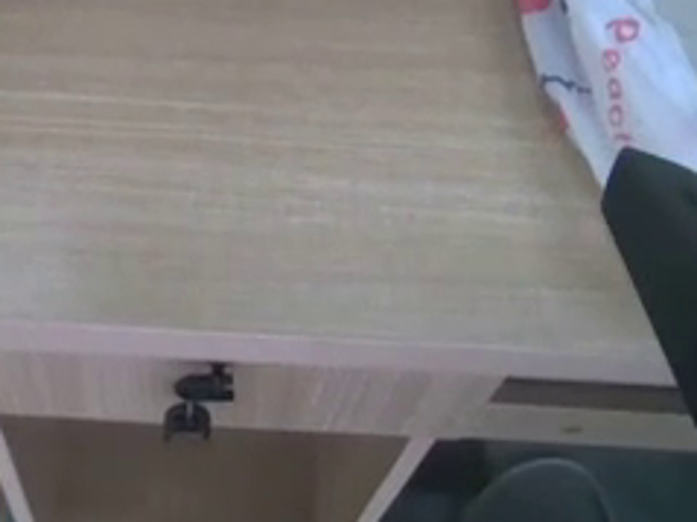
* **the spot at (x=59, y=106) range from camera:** 47.5 centimeters
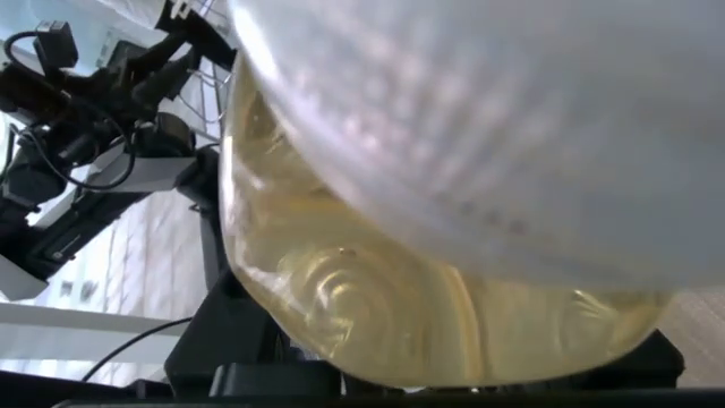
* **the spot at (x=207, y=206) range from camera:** 56.5 centimeters
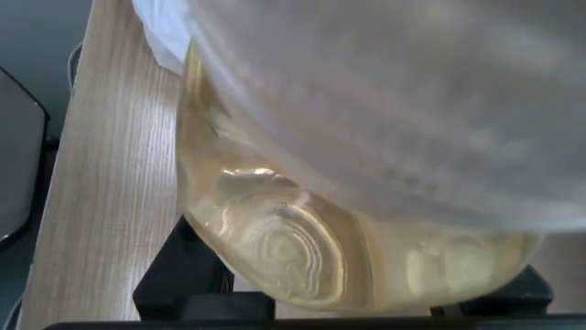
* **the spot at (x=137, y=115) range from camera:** 25.1 centimeters
